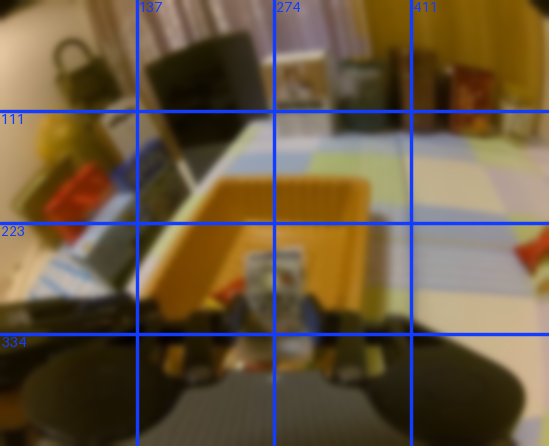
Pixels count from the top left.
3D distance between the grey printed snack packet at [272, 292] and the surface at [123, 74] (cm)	224
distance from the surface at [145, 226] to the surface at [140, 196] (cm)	10
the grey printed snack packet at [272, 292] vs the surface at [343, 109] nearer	grey printed snack packet at [272, 292]
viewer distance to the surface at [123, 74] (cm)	149
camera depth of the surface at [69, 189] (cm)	81
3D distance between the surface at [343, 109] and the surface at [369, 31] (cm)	22
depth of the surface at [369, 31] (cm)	41
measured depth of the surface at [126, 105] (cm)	109
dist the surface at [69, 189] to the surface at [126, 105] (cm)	59
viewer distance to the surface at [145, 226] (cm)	78
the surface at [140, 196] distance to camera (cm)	75
